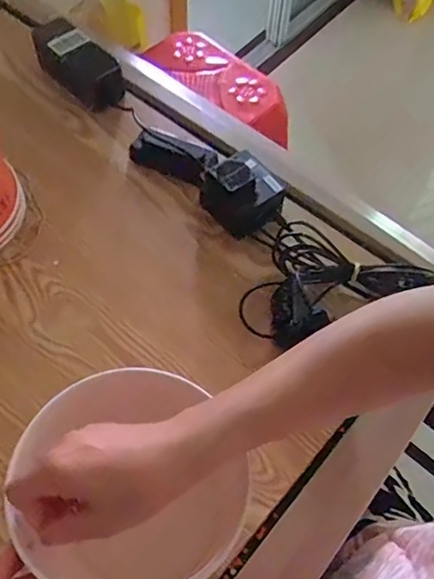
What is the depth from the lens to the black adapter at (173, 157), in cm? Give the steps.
Edge pixels: (131, 143), (209, 169)
Physical size across the view ≈ 10.1 cm
Size in pixels = √((209 − 131)² + (169 − 143)²) = 82 px
Focal length ≈ 530 px
Depth = focal length × physical size / size in pixels = 530 × 10.1 / 82 = 65.3 cm
